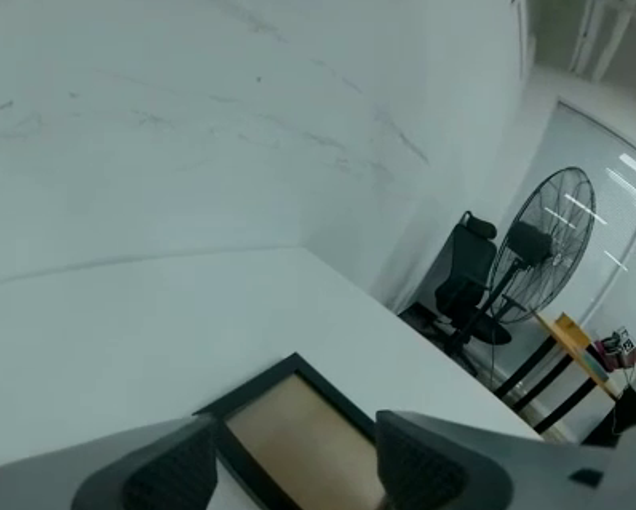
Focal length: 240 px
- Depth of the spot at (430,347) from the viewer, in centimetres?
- ~34.9 cm
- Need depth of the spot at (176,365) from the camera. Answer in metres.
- ~0.179 m
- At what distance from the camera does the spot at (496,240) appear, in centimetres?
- ~203.1 cm
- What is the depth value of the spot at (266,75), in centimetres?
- ~28.3 cm
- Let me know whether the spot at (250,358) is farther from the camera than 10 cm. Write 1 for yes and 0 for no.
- 1
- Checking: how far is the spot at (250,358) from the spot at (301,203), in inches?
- ~12.4 in
